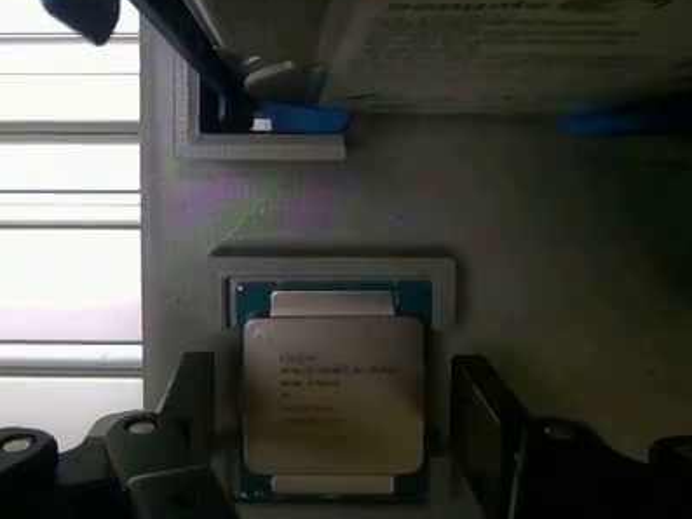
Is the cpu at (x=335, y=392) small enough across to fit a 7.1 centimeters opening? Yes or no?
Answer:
yes
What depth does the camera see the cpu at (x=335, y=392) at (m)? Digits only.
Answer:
0.158
